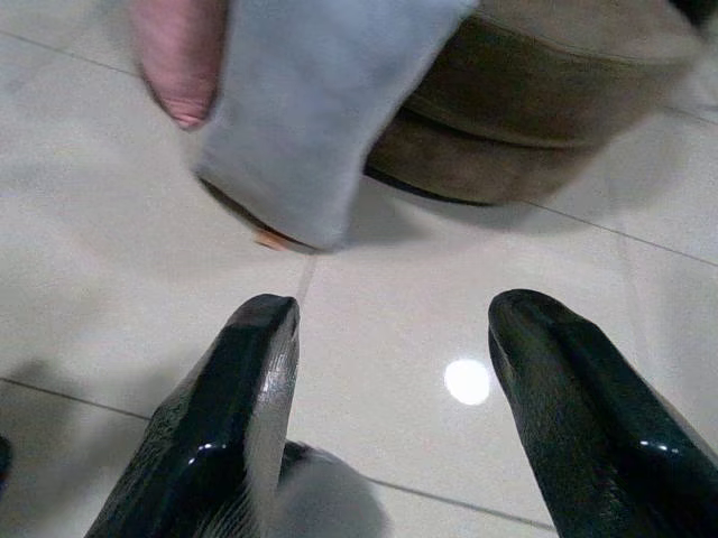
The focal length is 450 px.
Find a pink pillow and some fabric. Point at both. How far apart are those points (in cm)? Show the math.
Pink pillow: pixel (177, 33), depth ≈ 67.5 cm
Fabric: pixel (320, 72), depth ≈ 48.1 cm
Gap in the image plane ≈ 27.3 cm
Depth gap = 67.5 - 48.1 = 19.4 cm
Straight-line distance = √(gap in the image plane² + depth gap²) = √(27.3² + 19.4²) = 33.5 cm
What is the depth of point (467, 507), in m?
0.58
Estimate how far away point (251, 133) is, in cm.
55.8
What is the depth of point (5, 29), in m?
0.84
